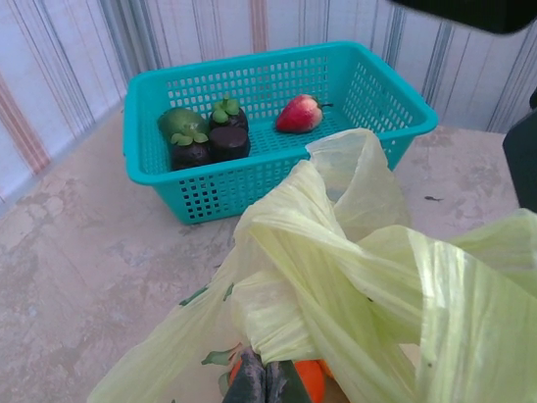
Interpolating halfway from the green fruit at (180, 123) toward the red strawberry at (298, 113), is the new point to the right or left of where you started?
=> Right.
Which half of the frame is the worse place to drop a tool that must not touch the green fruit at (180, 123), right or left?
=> Left.
